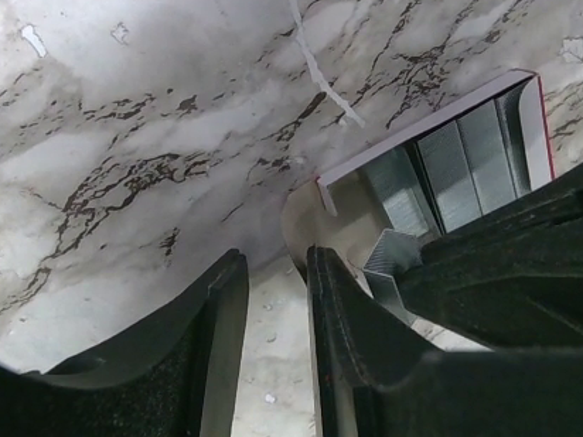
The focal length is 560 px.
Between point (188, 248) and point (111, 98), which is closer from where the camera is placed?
point (111, 98)

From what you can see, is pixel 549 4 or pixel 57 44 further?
pixel 549 4

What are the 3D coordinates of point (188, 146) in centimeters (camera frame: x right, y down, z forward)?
(-2.5, -1.7, 13.4)

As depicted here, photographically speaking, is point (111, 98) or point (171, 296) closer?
point (111, 98)

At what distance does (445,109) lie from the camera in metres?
0.153

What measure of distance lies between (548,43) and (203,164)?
10.6cm

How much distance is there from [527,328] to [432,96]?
7.0cm

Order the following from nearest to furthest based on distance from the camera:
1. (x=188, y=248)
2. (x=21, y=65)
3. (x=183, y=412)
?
(x=183, y=412), (x=21, y=65), (x=188, y=248)

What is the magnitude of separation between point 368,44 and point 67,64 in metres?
0.071

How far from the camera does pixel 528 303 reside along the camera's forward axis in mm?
102

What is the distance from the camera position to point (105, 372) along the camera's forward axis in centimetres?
6.9

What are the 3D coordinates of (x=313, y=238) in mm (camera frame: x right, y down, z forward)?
(6, 5, 156)

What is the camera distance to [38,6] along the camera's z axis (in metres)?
0.110

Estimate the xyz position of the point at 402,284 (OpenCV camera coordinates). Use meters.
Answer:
(0.025, 0.015, 0.125)

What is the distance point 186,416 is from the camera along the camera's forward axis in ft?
0.246

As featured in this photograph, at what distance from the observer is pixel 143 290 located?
0.481 feet

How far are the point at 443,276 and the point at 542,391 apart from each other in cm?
8.5

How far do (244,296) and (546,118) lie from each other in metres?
0.108

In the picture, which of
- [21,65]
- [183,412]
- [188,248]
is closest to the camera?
[183,412]

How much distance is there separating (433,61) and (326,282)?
0.233 ft

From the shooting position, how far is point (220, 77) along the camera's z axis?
12.9 centimetres

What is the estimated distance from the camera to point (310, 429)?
19.3 centimetres

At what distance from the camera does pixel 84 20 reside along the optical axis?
114 mm
